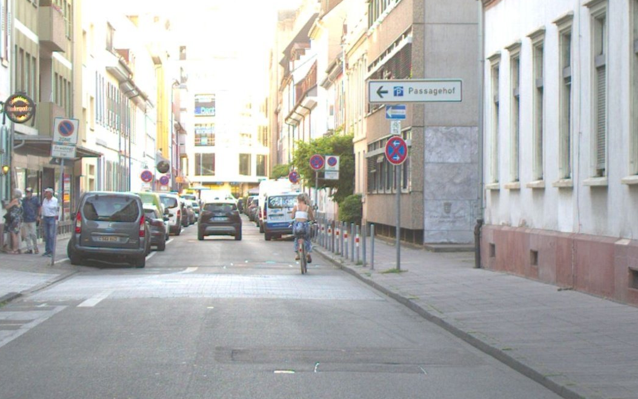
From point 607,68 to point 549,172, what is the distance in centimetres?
631

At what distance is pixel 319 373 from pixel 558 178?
18650 mm

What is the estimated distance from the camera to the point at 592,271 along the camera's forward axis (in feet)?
106

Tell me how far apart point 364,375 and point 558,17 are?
1847cm

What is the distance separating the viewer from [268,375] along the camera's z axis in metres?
18.8

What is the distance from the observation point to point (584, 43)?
3422cm

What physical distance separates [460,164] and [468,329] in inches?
1446

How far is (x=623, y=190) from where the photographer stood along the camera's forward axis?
30.1 meters

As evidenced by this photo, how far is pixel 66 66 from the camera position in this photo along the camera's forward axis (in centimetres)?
7079

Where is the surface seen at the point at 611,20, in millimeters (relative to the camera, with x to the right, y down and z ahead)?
(4374, -2654, 31242)

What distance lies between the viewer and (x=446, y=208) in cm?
6210

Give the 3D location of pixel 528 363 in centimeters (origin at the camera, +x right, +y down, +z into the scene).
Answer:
(206, 160, 2047)

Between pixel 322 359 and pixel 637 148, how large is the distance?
9.60 m

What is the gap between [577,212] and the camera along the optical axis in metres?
34.3

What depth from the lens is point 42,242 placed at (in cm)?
5457

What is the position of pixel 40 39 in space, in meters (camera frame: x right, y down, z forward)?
(-8.08, -4.63, 60.16)

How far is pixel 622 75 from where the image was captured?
30700 mm
